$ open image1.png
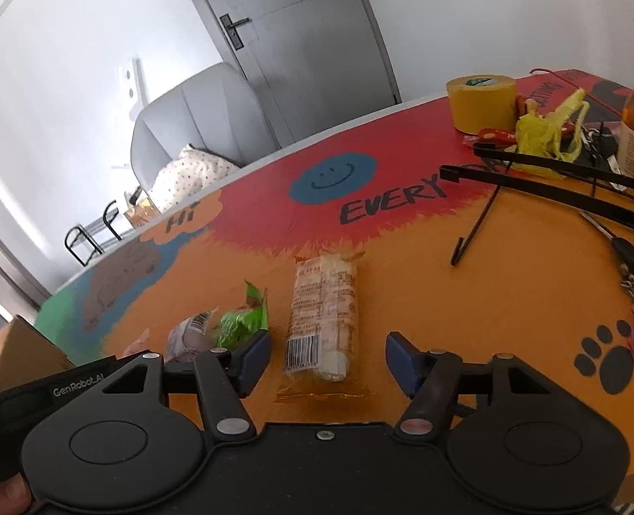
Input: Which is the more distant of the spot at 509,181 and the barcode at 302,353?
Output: The spot at 509,181.
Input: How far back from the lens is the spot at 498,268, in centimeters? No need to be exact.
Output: 17 centimeters.
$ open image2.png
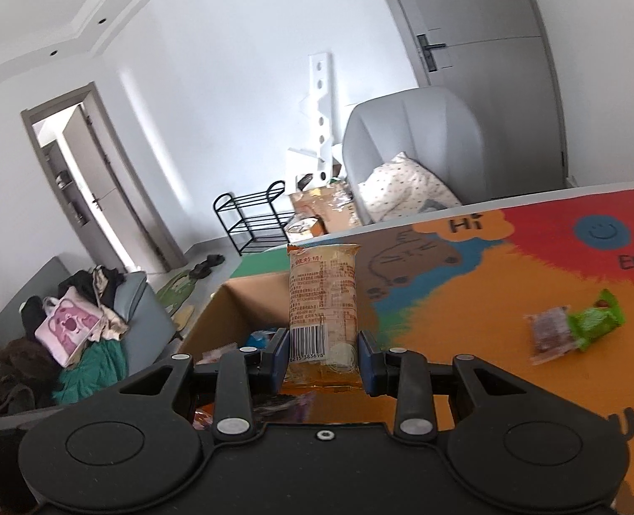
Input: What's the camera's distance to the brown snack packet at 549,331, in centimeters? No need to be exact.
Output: 21 centimeters.
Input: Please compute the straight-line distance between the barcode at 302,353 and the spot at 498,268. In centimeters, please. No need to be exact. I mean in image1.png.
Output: 13 centimeters.
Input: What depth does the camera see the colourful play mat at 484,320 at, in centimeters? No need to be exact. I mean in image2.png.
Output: 29 centimeters.
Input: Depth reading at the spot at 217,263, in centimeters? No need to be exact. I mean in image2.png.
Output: 251 centimeters.
